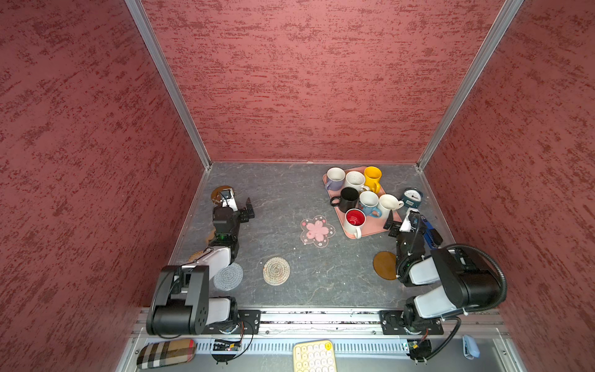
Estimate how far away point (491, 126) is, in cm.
81.2
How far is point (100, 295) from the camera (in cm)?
63.0
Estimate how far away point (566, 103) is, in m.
0.577
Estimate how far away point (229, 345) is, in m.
0.729
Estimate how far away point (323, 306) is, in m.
0.797
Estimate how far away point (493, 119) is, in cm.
80.3
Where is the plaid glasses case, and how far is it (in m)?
(159, 353), 0.680 m
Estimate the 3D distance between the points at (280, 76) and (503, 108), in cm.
79.8
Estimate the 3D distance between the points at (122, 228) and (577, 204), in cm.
124.6
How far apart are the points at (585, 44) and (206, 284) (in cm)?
104.2
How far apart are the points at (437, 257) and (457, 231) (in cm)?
59.8
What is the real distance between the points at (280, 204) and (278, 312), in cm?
45.3
